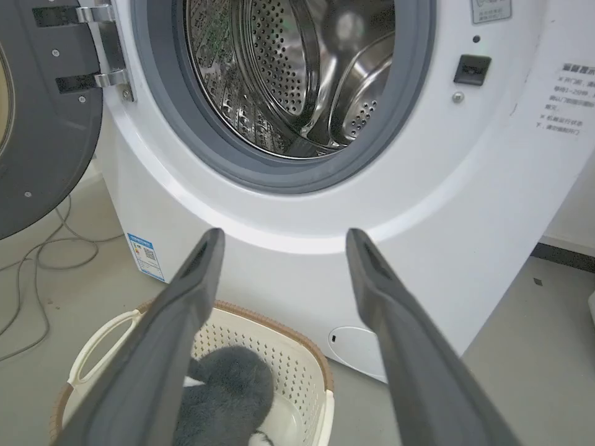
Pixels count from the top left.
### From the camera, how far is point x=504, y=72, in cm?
The camera is 23.4 cm from point x=504, y=72.

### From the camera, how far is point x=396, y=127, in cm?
The camera is 29.1 cm from point x=396, y=127.

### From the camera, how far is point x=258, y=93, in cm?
The camera is 71.9 cm from point x=258, y=93.

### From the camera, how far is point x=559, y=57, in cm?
The camera is 20.5 cm from point x=559, y=57.

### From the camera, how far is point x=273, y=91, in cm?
The camera is 71.6 cm from point x=273, y=91.

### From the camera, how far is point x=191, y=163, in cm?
The camera is 42.8 cm from point x=191, y=163.

